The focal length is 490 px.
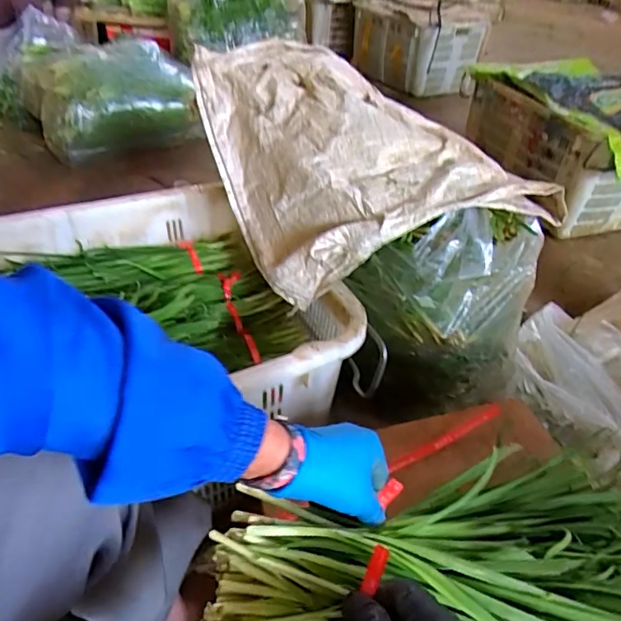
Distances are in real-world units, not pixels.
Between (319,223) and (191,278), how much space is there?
0.918 ft

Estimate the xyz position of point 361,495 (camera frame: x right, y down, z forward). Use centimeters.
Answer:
(3.9, 14.1, 37.0)

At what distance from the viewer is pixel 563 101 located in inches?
54.56

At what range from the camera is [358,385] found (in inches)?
27.37

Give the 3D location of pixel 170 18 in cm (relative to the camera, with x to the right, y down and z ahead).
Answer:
(-53.4, -111.0, 184.7)

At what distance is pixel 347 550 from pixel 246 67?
2.562 feet

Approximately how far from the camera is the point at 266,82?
2.649ft

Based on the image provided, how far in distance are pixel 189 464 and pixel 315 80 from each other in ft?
2.257

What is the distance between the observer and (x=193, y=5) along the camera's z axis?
5.472ft

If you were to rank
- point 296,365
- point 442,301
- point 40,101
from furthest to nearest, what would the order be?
point 40,101 > point 442,301 > point 296,365

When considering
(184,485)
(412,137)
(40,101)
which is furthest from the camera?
(40,101)

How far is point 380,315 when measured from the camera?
717 millimetres

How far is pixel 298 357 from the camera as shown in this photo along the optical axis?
584mm

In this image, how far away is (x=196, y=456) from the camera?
29.5 centimetres

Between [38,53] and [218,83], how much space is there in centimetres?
130.8

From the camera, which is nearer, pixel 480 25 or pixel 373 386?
pixel 373 386

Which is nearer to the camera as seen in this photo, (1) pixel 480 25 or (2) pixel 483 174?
(2) pixel 483 174

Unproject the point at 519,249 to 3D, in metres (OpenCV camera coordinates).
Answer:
(0.291, -0.086, 0.677)

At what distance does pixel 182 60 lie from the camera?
1.823m

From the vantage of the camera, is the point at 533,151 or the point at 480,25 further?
the point at 480,25

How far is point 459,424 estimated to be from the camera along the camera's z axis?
1.940 ft

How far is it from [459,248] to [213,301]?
1.338 feet

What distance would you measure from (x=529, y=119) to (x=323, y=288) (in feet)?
3.565
